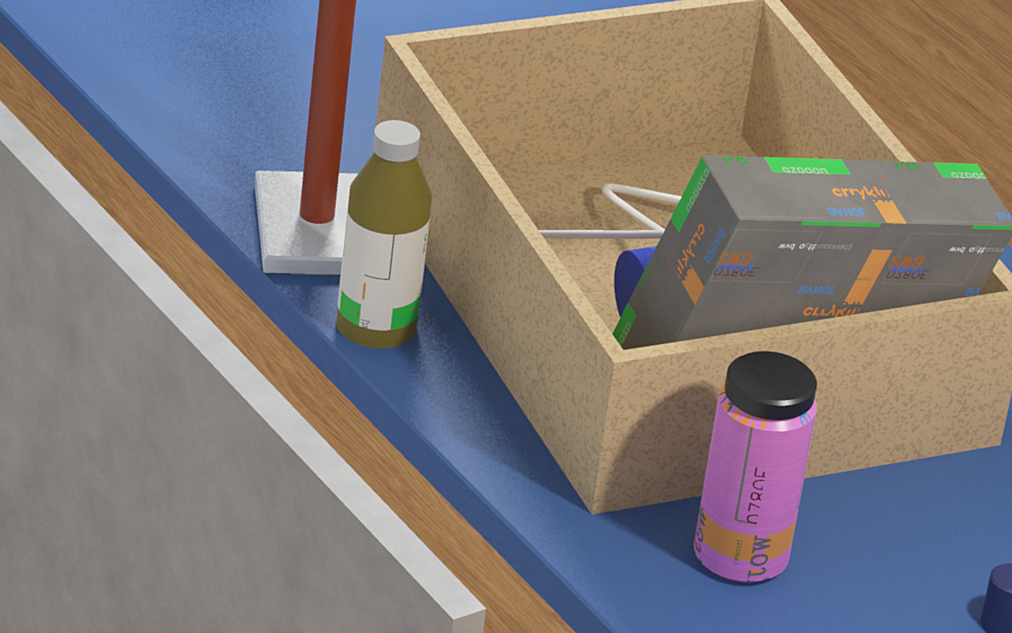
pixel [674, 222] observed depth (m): 2.65
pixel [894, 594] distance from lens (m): 2.64
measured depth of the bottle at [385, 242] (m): 2.76
